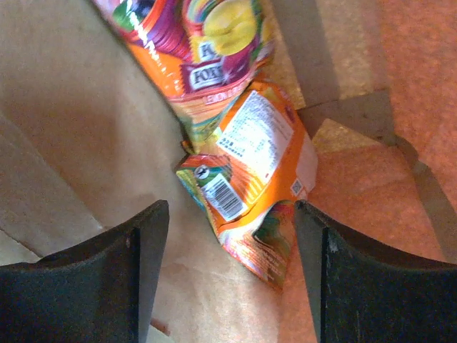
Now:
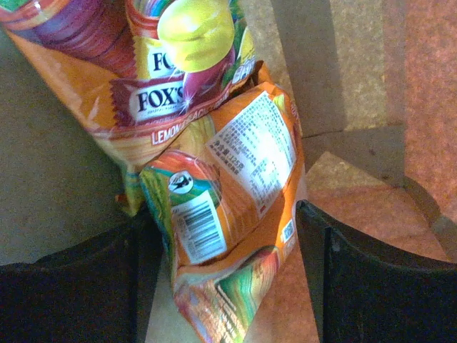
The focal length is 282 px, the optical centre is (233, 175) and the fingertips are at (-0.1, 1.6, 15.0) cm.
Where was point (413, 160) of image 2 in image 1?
[399, 120]
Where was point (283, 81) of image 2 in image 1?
[285, 62]
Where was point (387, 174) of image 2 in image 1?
[380, 134]
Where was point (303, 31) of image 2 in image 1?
[297, 21]
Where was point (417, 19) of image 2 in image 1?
[384, 3]
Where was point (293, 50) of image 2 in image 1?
[291, 36]
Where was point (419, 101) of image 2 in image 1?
[395, 68]
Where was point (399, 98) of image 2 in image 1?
[380, 68]
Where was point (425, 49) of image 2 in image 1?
[393, 26]
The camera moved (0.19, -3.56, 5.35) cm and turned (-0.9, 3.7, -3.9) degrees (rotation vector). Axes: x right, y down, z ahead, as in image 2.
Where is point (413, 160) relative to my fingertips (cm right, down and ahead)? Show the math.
Same point in image 1: (399, 120)
Lens distortion: small
With the camera's turn undone = (399, 120) rotated by (0.9, -3.7, 3.9) degrees = (379, 128)
Shift in x = 379 - 413 = -34 px
Pixels from centre = 379 - 233 = 146 px
Depth = (focal length * move right - pixels from centre * move ahead) / shift = (282 * 0.19 - 146 * 5.35) / (-34) = (53.58 - 781.1) / (-34) = -727.52 / (-34) = 21.4 cm
Right of the camera ≈ 13.9 cm
Down from the camera ≈ -1.1 cm
Offset = (right, down, depth) - fingertips = (13.9, -1.1, 21.4) - (-0.1, 1.6, 15.0) = (14.0, -2.7, 6.4) cm
Would the fingertips close on that exact spot? no
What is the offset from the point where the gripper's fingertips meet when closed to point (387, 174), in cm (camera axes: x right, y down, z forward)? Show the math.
Same point in image 1: (380, 134)
Lens distortion: small
With the camera's turn undone = (380, 134) rotated by (0.9, -3.7, 3.9) degrees = (360, 140)
Shift in y = 140 - 174 = -34 px
Pixels from centre = 140 - 175 = -35 px
Depth = (focal length * move down - pixels from centre * move ahead) / shift = (282 * (-3.56) - (-35) * 5.35) / (-34) = (-1003.92 - (-187.25)) / (-34) = -816.67 / (-34) = 24.0 cm
Right of the camera = (x - centre x) * depth / focal length = (387 - 233) * 24.0 / 282 = 13.1 cm
Down from the camera = (y - centre y) * depth / focal length = (174 - 175) * 24.0 / 282 = -0.1 cm
Offset = (right, down, depth) - fingertips = (13.1, -0.1, 24.0) - (-0.1, 1.6, 15.0) = (13.2, -1.7, 9.0) cm
Would the fingertips close on that exact spot? no
